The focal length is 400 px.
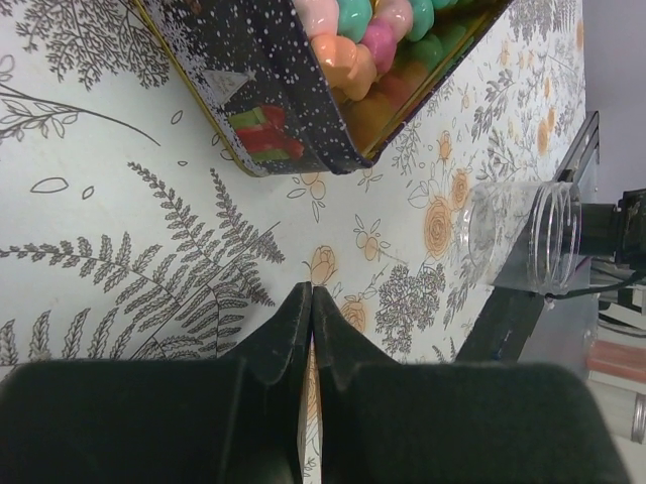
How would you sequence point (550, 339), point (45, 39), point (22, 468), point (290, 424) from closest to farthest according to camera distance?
1. point (22, 468)
2. point (290, 424)
3. point (45, 39)
4. point (550, 339)

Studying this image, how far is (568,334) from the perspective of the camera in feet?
2.042

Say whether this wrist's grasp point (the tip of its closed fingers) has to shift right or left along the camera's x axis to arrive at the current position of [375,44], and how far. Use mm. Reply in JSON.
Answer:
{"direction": "right", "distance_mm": 29}

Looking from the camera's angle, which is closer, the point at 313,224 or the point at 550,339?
the point at 313,224

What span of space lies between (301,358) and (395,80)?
142 mm

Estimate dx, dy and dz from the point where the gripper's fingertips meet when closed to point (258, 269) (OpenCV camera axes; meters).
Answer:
(-0.021, -0.008, 0.010)

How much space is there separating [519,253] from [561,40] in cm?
34.1

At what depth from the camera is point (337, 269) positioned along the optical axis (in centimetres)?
19.4

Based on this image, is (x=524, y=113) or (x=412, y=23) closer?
(x=412, y=23)

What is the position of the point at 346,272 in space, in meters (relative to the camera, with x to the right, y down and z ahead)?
(0.016, 0.014, 0.200)

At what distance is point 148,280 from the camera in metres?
0.126

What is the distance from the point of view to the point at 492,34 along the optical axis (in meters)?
0.312

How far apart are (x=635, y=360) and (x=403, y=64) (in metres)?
0.810

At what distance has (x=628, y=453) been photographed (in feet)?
2.328

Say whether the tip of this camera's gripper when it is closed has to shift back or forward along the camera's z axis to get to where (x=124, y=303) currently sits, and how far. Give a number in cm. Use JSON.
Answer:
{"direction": "back", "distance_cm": 2.8}

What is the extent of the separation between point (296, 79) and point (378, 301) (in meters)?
0.147

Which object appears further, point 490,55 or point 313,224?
point 490,55

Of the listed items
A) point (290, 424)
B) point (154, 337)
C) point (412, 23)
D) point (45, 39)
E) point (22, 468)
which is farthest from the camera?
point (412, 23)

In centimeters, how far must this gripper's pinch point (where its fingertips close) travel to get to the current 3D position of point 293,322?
4.6

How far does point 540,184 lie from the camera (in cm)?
28.5

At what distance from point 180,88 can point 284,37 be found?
0.049 meters

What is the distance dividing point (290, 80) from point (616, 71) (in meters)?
0.699

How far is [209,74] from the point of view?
0.121 m

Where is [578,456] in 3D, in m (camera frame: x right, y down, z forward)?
(0.019, 0.015, 0.029)

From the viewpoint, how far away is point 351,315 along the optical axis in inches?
8.09

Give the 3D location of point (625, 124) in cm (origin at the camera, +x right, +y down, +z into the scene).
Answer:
(49.3, -19.2, 62.1)

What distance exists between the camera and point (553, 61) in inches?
17.58
